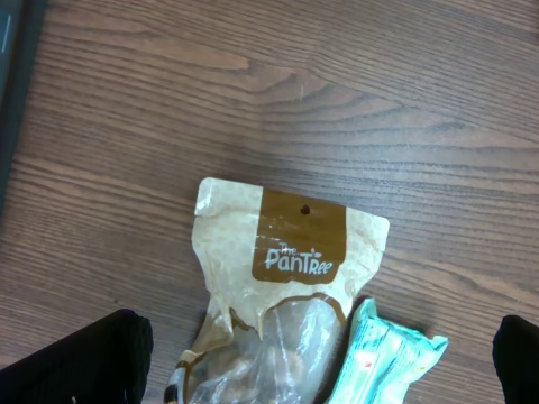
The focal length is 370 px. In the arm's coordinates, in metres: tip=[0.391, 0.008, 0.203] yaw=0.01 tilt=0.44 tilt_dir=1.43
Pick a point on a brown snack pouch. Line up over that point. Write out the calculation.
Brown snack pouch: pixel (289, 248)
Spot straight below the gripper: (300, 247)
Error right in the picture ≈ -0.008 m
Error up in the picture ≈ -0.001 m
Picture right, in the arm's axes = (cos(yaw), sin(yaw)) = (cos(0.01), sin(0.01)) = (1.000, 0.010)
Picture up, in the arm's axes = (-sin(yaw), cos(yaw)) = (-0.010, 1.000)
Move = error right · picture right + error up · picture up = -0.008 · (1.000, 0.010) + (-0.001) · (-0.010, 1.000) = (-0.008, -0.001) m
Goal = tip + move = (0.391, 0.008) + (-0.008, -0.001) = (0.383, 0.007) m
Length of the move = √((-0.008)² + (-0.001)²) = 0.008 m
Lined up to begin with (within 0.02 m)? 0.008 < 0.02, so yes
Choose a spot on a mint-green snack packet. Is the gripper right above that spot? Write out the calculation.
Mint-green snack packet: pixel (393, 354)
Spot straight below the gripper: (300, 247)
Error right in the picture ≈ 0.071 m
Error up in the picture ≈ -0.082 m
Picture right, in the arm's axes = (cos(yaw), sin(yaw)) = (cos(0.01), sin(0.01)) = (1.000, 0.010)
Picture up, in the arm's axes = (-sin(yaw), cos(yaw)) = (-0.010, 1.000)
Move = error right · picture right + error up · picture up = 0.071 · (1.000, 0.010) + (-0.082) · (-0.010, 1.000) = (0.072, -0.081) m
Goal = tip + move = (0.391, 0.008) + (0.072, -0.081) = (0.463, -0.073) m
Length of the move = √(0.072² + (-0.081)²) = 0.108 m
Lined up (within 0.02 m)? 0.108 ≥ 0.02, so no
